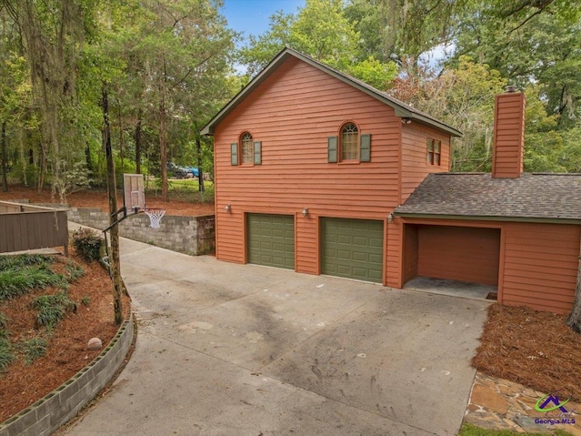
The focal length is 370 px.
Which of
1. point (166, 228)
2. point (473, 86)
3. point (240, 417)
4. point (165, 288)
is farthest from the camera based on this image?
point (473, 86)

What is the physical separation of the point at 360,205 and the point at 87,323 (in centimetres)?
701

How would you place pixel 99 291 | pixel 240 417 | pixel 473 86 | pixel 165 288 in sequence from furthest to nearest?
pixel 473 86, pixel 165 288, pixel 99 291, pixel 240 417

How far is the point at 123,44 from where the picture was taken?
1408 cm

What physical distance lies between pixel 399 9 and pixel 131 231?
1247 centimetres

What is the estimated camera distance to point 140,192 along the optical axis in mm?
6590

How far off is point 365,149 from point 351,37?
50.1 feet

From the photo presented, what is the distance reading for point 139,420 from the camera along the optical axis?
14.2 feet

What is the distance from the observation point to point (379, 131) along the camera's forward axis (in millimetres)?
9715

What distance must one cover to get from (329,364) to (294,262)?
6.05 m

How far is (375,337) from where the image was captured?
22.1ft

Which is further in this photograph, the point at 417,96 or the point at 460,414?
the point at 417,96

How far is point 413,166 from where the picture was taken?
1029cm

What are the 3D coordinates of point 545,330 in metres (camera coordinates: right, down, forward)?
(4.73, 2.08, 6.79)

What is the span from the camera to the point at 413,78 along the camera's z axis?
1719 centimetres

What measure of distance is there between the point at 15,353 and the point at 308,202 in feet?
25.4

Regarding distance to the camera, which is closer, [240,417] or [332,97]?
[240,417]

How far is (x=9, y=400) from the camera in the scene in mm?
4267

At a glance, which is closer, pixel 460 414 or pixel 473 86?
pixel 460 414

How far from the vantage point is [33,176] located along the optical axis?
21.0 meters

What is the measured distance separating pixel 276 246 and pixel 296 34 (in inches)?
510

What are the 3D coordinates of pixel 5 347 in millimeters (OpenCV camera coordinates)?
(-3989, 1810, 5162)

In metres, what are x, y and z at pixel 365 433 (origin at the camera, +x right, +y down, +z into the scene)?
(0.84, 2.40, 4.09)
